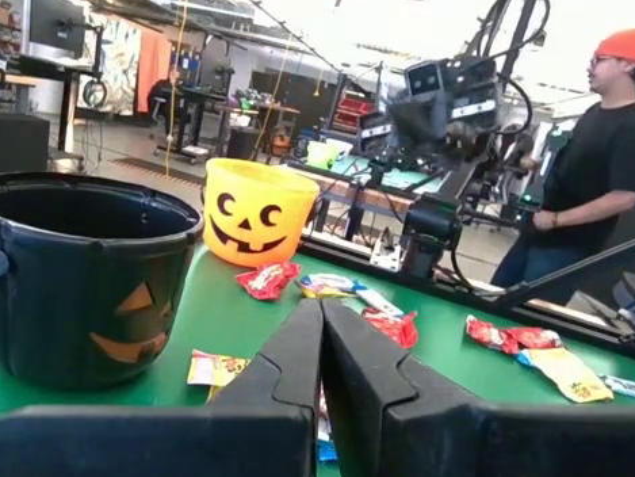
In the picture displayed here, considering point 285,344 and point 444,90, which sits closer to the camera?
point 285,344

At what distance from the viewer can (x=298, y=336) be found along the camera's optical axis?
0.082 m

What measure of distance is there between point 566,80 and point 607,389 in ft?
15.868

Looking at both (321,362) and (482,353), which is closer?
(321,362)

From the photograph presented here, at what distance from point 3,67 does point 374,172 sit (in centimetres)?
292.5

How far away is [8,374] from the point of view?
0.978ft

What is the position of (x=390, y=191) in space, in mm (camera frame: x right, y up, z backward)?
(302, 196, -1879)

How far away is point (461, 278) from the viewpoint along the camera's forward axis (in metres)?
0.769

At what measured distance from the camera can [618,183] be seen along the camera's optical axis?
67.55 inches

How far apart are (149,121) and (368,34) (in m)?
2.444

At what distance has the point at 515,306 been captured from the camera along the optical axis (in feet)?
2.434

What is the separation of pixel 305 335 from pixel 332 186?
1780 mm

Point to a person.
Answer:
(585, 157)

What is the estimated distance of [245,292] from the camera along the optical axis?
22.42 inches

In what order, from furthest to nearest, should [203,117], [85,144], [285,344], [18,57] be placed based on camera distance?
[203,117] → [85,144] → [18,57] → [285,344]

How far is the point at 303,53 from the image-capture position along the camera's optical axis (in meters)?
4.491

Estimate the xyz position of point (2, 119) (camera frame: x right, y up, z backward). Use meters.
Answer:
(-2.145, 0.808, -2.807)

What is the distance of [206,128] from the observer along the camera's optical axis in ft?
15.533
